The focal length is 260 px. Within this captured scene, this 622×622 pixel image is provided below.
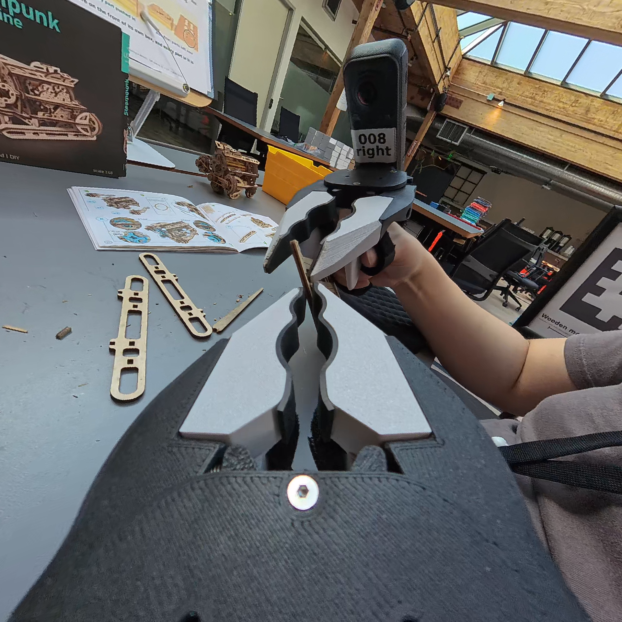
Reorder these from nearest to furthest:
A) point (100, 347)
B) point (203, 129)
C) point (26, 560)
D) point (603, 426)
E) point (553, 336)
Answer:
point (26, 560)
point (100, 347)
point (603, 426)
point (553, 336)
point (203, 129)

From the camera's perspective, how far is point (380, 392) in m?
0.074

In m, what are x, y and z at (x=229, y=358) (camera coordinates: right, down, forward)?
(-0.027, 0.016, 0.086)

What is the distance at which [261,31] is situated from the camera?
4044 mm

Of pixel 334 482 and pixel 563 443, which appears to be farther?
pixel 563 443

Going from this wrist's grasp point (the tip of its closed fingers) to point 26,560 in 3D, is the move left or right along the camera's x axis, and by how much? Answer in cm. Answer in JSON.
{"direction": "left", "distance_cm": 10.4}

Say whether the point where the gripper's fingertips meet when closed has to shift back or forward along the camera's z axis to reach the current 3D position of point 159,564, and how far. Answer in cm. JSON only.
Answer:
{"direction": "back", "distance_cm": 11.1}

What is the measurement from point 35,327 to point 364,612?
226mm

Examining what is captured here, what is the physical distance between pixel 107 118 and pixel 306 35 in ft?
20.802

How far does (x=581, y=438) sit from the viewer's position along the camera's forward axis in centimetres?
18.4

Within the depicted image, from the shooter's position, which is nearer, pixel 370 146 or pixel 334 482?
pixel 334 482

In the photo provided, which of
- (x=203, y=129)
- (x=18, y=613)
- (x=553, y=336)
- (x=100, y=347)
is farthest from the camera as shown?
(x=203, y=129)

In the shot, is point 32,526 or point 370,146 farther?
point 370,146

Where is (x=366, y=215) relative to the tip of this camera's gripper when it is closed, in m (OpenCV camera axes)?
(0.038, -0.051, 0.026)

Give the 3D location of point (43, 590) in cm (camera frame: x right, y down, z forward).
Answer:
(-4.3, 4.5, 4.2)

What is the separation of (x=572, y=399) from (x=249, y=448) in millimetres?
293

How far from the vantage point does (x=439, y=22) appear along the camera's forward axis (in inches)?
188.19

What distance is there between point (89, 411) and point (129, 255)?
173 mm

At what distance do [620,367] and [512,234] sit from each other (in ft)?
7.100

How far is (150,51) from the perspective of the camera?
1.340 feet

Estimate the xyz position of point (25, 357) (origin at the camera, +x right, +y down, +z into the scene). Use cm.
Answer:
(-16.4, 2.7, 14.9)

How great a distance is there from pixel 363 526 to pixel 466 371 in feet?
1.078

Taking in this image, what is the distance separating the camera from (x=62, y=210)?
27.4 centimetres

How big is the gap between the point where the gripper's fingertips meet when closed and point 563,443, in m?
0.214

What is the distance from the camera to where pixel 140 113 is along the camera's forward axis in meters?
0.500

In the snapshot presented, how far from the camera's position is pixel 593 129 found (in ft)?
16.330

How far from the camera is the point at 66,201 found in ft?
0.948
